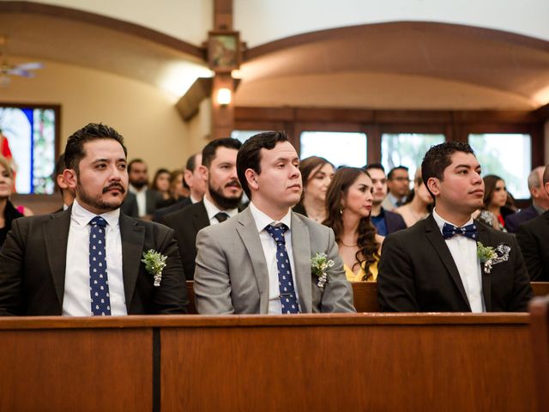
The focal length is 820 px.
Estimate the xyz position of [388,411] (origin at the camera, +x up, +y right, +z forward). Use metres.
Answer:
(-0.66, 0.36, 2.62)

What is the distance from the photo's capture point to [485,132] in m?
13.2

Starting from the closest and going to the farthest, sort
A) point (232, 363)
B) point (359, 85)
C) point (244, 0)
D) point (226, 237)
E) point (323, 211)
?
1. point (232, 363)
2. point (226, 237)
3. point (323, 211)
4. point (244, 0)
5. point (359, 85)

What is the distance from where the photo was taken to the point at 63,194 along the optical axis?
519 centimetres

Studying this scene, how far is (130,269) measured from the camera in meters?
3.58

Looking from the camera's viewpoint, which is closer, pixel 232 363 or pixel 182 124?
pixel 232 363

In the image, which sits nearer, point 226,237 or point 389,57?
point 226,237

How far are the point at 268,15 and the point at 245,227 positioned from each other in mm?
7261

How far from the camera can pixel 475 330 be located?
2.69 metres

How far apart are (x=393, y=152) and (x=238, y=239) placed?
977 centimetres

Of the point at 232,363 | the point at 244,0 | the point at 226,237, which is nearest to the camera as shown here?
the point at 232,363

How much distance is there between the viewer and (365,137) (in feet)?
42.8

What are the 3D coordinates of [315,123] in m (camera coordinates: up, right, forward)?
(1.31, 0.64, 12.91)

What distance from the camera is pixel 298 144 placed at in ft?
42.2

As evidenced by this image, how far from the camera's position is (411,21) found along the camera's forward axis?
10.3 metres

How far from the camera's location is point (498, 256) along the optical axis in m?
3.93

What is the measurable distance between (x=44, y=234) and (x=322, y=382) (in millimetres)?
1570

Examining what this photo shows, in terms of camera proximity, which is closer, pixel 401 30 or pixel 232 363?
pixel 232 363

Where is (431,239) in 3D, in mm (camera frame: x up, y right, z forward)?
(-161, 768, 3984)

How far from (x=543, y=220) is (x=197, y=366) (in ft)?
9.71

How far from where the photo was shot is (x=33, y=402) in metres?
2.56

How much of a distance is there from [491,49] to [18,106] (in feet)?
23.7

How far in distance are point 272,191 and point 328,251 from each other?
38cm
